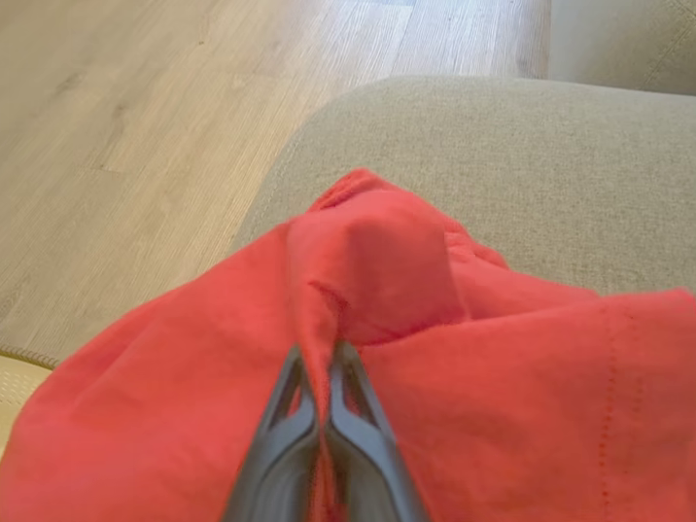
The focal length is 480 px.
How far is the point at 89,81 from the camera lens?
3.024 ft

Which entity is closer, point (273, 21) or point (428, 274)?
point (428, 274)

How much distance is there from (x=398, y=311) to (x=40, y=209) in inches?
32.29

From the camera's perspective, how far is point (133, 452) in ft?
0.36

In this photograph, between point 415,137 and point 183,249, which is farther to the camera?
point 183,249

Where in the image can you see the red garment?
[524,411]

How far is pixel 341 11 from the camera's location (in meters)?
1.00

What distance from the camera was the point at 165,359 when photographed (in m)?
0.12

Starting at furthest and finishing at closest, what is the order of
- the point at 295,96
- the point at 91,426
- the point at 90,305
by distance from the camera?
the point at 295,96, the point at 90,305, the point at 91,426

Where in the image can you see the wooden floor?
(39,137)

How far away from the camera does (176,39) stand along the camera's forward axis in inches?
38.51

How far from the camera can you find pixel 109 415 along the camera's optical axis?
12.1 centimetres

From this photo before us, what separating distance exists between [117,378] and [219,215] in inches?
24.54

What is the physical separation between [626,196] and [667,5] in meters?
0.35

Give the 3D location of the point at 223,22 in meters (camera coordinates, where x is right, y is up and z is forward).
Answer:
(-0.265, 0.504, 1.004)

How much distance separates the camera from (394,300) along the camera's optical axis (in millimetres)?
123

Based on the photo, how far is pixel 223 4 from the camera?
1042mm

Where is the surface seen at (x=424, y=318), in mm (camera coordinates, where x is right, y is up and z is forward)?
(20, -15, 127)

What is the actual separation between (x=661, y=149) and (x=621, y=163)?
0.03 meters
